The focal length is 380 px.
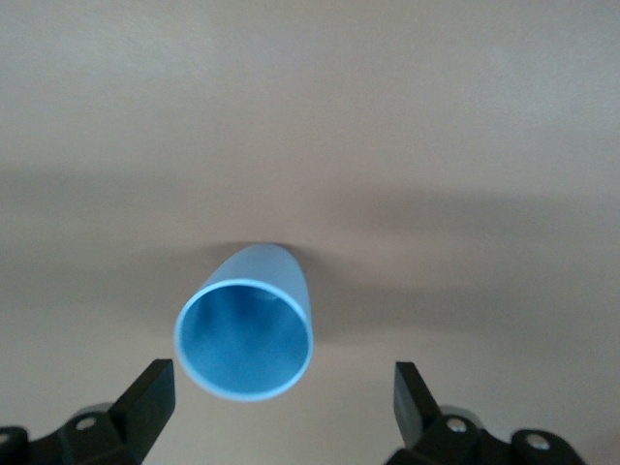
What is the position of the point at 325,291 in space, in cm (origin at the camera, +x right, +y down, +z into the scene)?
(1.1, 4.8, 31.6)

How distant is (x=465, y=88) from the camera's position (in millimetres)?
269

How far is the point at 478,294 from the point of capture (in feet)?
1.031

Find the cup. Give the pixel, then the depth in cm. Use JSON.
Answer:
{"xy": [244, 340], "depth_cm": 26.7}

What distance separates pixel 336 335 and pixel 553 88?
10.00 inches

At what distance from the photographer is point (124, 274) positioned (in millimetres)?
314

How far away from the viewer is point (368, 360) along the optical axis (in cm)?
33.5

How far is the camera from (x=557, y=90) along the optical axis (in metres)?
0.268

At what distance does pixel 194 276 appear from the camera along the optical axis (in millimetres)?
314

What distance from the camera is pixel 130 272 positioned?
0.314 metres

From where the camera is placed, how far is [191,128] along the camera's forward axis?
0.917ft

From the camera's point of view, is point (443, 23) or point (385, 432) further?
point (385, 432)

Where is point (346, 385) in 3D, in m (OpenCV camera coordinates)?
(0.031, 0.138, 0.343)

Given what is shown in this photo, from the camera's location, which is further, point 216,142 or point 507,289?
point 507,289

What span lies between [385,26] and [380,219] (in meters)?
0.138

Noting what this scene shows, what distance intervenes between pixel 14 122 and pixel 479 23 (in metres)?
0.346

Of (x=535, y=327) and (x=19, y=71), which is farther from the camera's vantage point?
(x=535, y=327)

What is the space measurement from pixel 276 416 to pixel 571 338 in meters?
0.275
